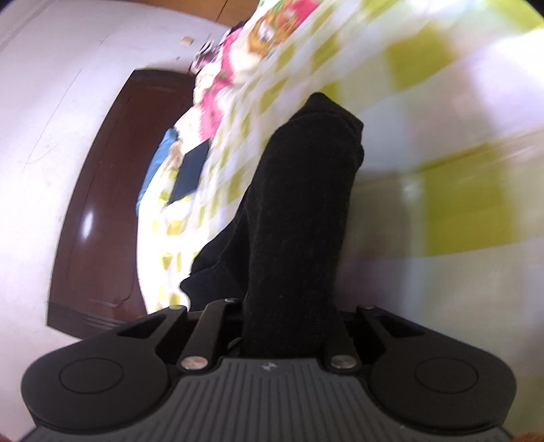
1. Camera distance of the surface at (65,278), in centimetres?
86.6
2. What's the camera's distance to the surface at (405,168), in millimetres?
135
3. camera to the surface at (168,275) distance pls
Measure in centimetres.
70.8
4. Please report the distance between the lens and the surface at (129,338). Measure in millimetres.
59
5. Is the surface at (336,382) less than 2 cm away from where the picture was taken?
No.
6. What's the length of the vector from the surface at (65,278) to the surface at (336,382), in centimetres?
127.0
